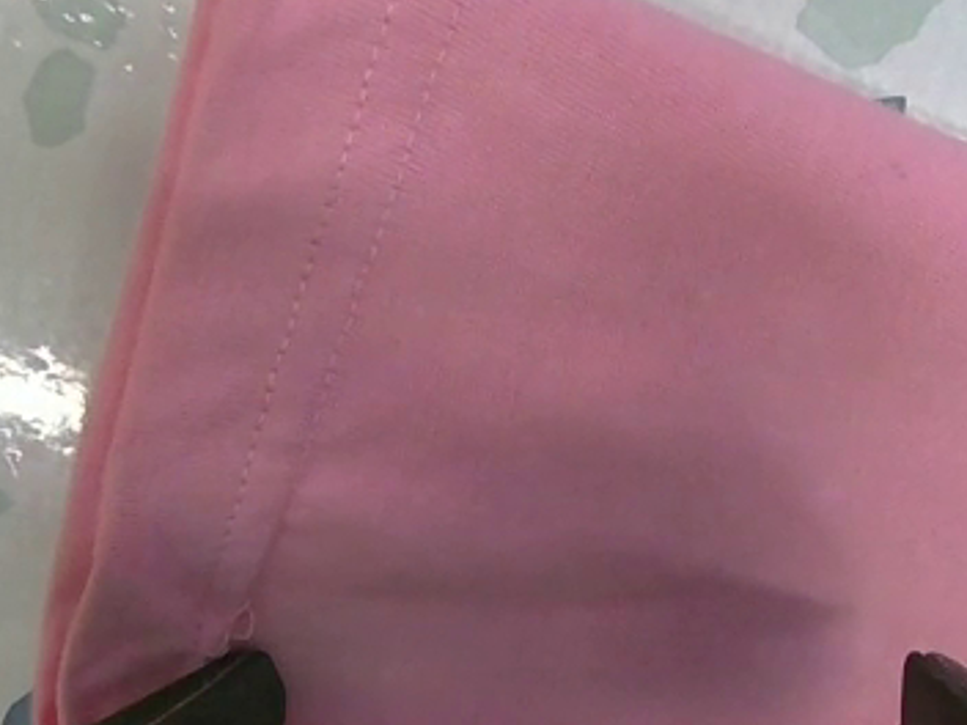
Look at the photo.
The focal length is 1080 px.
Along the tool axis, the pink cloth at 592,388 sits beyond the tool tip by 2.7 cm.
